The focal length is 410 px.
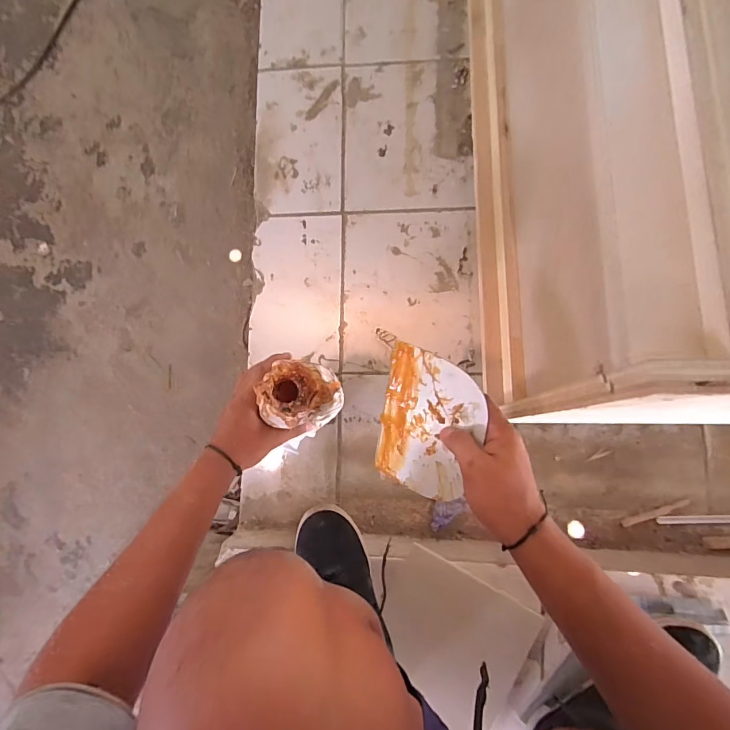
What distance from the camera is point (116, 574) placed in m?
0.35

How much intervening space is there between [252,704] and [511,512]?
0.21 metres

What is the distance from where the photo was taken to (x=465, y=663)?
564 mm

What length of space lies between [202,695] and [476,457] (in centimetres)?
23.6

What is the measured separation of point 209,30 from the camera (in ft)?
2.89

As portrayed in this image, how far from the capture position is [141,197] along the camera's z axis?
91.3 centimetres

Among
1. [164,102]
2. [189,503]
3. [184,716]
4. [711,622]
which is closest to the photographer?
[184,716]

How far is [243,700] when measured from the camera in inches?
7.63

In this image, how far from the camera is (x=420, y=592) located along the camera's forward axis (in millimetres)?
584

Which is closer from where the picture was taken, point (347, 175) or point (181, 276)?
point (347, 175)

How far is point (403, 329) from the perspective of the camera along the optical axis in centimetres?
72.7

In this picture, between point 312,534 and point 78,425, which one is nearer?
point 312,534

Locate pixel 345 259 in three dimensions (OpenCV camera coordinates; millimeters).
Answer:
(-35, -194, 750)

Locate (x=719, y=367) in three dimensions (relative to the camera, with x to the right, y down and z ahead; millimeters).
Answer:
(179, 1, 206)

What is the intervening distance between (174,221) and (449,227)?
605mm

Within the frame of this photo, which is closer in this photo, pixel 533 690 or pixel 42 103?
pixel 533 690

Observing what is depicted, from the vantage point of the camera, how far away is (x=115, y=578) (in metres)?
0.35

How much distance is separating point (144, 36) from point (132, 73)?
88 millimetres

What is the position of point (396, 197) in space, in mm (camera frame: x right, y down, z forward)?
(58, -311, 758)

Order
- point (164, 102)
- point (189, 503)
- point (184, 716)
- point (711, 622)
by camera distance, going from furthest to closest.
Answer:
1. point (164, 102)
2. point (711, 622)
3. point (189, 503)
4. point (184, 716)

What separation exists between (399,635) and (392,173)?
30.11 inches

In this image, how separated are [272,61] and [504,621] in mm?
1063

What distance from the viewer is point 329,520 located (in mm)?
576
